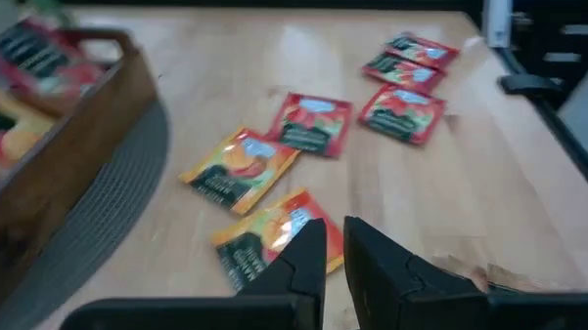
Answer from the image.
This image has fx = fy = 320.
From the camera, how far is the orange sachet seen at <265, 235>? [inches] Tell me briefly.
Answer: In camera coordinates, the orange sachet seen at <265, 235> has a depth of 8.3 inches.
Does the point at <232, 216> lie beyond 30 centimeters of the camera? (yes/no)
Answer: no
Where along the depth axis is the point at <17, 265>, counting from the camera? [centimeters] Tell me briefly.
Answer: The camera is separated from the point at <17, 265> by 19.4 centimeters.
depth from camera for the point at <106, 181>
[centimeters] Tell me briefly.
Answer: The estimated depth of the point at <106, 181> from the camera is 24.9 centimeters.
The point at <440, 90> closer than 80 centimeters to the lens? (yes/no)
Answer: yes
